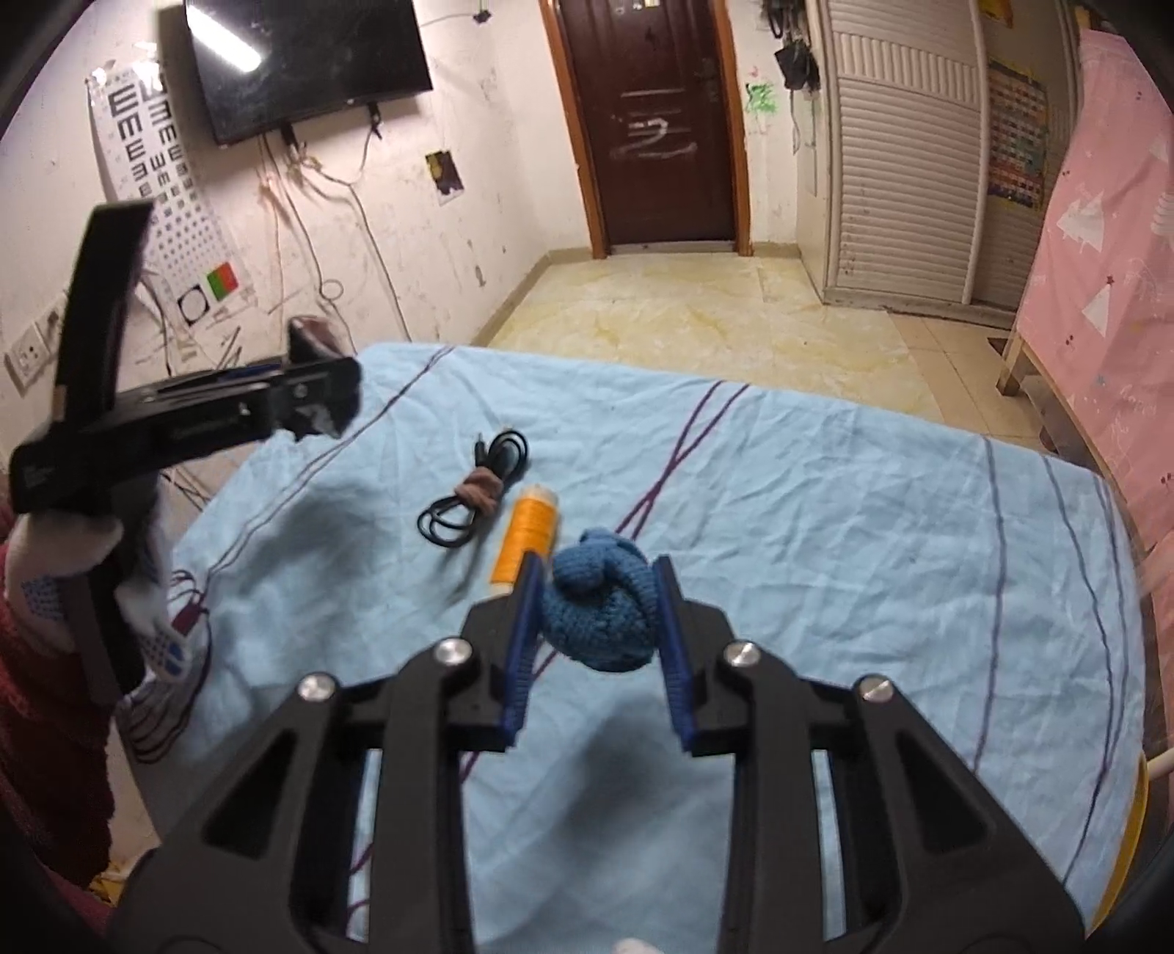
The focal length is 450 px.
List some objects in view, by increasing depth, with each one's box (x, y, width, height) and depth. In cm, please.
orange thread spool: [490, 484, 68, 108], 18.2 cm
coiled black cable: [417, 429, 112, 120], 19.4 cm

